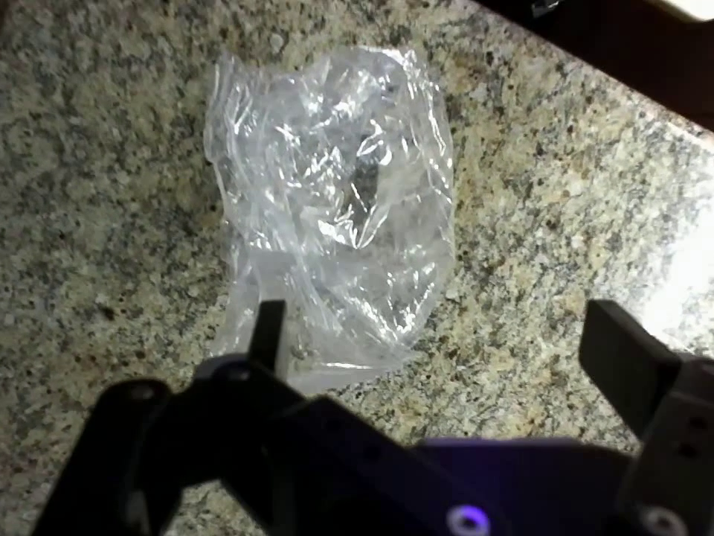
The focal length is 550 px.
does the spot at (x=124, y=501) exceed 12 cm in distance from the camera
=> No.
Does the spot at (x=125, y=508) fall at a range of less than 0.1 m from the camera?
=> Yes.
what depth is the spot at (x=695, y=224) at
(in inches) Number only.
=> 18
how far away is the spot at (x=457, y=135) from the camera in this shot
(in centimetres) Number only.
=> 41
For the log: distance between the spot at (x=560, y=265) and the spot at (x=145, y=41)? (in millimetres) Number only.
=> 354
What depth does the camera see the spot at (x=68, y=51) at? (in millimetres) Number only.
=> 369
